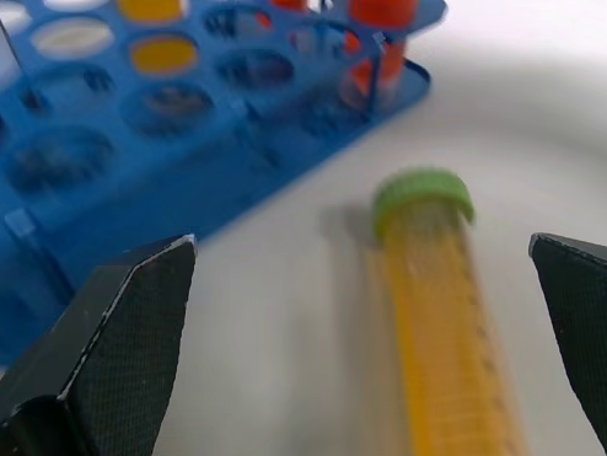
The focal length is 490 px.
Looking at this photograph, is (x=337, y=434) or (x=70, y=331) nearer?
(x=70, y=331)

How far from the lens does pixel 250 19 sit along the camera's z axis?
20.5cm

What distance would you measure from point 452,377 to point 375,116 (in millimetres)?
134

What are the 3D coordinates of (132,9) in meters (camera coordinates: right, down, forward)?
(-0.067, -0.086, 0.189)

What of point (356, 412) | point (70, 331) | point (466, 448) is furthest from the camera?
point (356, 412)

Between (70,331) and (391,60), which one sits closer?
(70,331)

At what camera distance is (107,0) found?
19.7cm

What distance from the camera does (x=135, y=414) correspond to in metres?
0.071

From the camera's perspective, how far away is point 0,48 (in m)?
0.157

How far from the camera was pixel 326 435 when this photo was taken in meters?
0.136

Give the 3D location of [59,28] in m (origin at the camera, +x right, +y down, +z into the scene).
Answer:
(-0.097, -0.079, 0.192)

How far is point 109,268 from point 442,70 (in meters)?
0.224

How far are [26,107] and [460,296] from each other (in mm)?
144

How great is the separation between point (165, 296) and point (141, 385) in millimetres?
16

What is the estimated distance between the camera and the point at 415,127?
22.4 cm

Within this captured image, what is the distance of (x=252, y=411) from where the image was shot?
13.9 centimetres

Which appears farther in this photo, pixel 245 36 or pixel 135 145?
pixel 245 36

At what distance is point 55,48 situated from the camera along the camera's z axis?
0.619 ft

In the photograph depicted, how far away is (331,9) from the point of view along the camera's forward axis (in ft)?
0.664

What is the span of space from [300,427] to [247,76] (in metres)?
0.117

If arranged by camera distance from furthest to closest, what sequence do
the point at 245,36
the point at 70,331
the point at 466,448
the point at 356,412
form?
the point at 245,36
the point at 356,412
the point at 466,448
the point at 70,331

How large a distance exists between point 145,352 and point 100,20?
160mm

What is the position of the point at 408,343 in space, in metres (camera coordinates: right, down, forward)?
(0.029, 0.032, 0.135)
